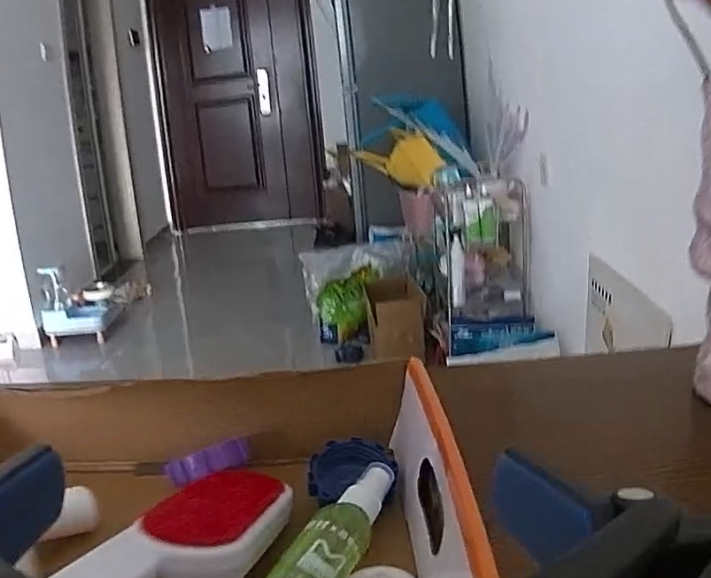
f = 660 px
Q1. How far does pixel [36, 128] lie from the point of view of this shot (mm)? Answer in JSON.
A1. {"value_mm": 2819}

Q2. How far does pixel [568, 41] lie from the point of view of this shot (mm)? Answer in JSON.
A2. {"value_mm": 1459}

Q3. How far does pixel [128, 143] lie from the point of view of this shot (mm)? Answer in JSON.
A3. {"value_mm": 3966}

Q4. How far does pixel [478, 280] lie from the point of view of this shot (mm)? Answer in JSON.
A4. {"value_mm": 2019}

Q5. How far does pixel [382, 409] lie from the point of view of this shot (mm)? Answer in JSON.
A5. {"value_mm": 426}

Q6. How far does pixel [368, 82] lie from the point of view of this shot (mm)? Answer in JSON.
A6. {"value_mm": 2907}

